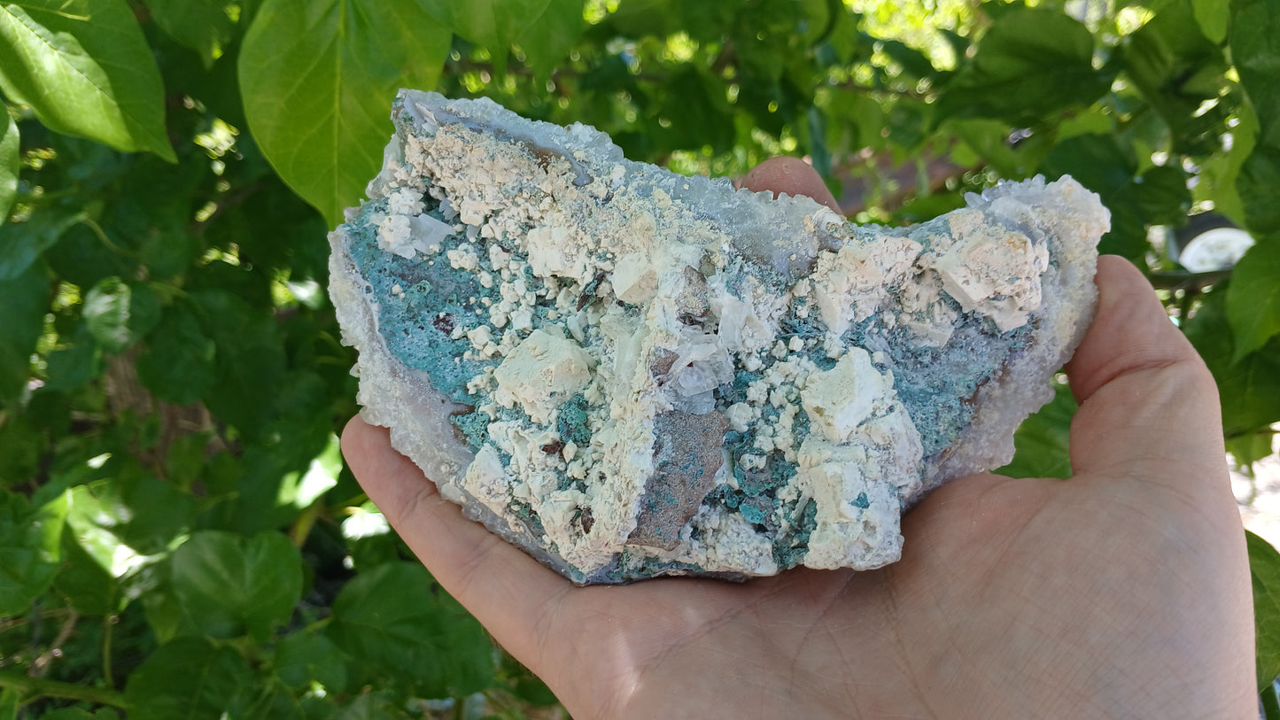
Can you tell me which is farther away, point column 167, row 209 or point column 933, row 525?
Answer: My answer is point column 167, row 209.
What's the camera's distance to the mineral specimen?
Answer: Roughly 157 millimetres from the viewpoint.
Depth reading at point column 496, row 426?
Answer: 168 millimetres or so.
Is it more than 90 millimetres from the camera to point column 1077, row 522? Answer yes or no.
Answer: Yes.
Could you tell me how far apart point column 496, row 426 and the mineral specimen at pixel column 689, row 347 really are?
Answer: Estimated: 37 millimetres.
